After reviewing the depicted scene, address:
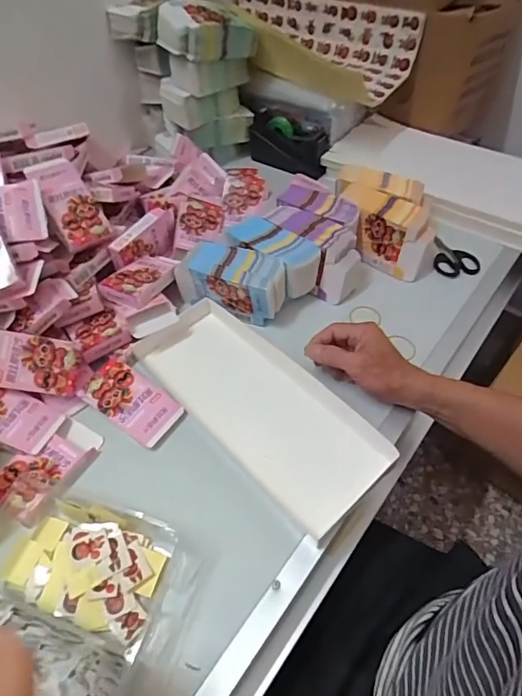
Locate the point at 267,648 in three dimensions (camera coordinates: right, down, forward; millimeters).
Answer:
(7, 286, 443)

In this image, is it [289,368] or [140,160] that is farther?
[140,160]

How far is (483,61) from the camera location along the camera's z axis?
92.9 cm

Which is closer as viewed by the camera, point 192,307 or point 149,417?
point 149,417

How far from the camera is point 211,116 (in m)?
0.874

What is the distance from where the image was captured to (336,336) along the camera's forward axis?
56.6 cm

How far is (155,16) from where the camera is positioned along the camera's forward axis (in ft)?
2.568

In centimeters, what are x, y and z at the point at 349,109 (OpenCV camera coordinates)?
(16.7, -45.2, 88.2)

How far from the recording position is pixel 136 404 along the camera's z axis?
1.837 feet

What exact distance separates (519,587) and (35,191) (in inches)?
24.94

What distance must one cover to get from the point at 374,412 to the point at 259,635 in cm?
27.8

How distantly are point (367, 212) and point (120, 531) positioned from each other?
0.541m

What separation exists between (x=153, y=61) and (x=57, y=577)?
821mm

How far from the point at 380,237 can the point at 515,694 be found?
0.577m

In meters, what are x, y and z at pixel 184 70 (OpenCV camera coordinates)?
(-0.132, -0.476, 0.798)

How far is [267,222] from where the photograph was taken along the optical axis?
0.679 m

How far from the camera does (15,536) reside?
48.1 centimetres

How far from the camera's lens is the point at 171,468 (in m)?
0.530

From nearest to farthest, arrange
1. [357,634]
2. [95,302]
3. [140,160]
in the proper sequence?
[357,634] → [95,302] → [140,160]

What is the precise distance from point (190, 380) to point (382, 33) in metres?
0.819

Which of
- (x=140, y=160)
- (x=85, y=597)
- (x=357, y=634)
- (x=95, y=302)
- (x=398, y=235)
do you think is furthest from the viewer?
(x=140, y=160)

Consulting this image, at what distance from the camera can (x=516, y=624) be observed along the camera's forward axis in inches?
10.41

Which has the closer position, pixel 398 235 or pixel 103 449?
pixel 103 449
